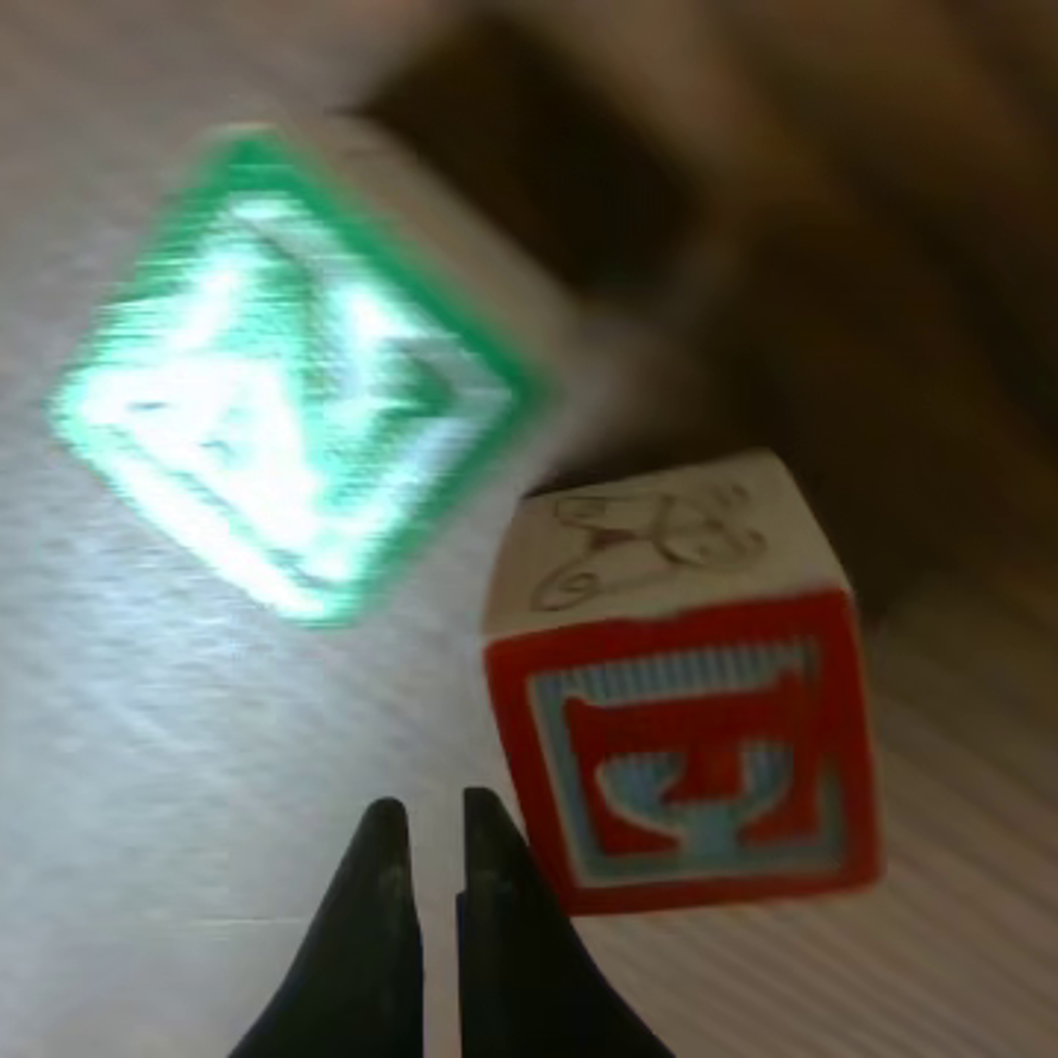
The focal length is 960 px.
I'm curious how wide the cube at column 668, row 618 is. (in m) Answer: 0.028 m
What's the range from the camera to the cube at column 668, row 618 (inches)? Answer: 2.8 in
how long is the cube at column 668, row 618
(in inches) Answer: 1.6 in
